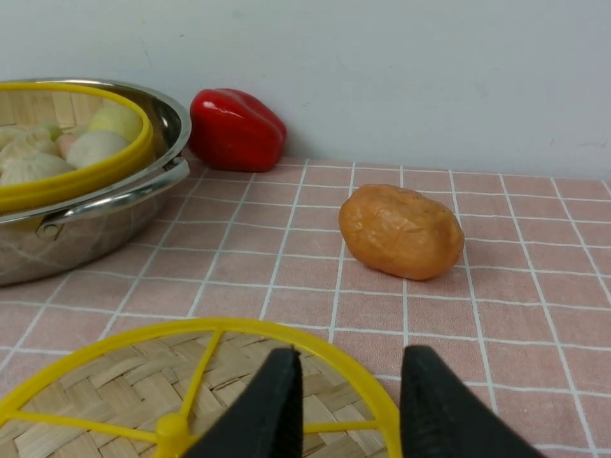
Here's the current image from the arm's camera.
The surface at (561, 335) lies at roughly 34.3 cm from the camera.
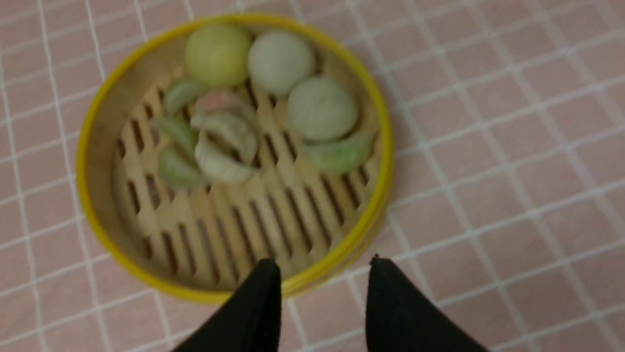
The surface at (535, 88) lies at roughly 34.5 cm from the camera.
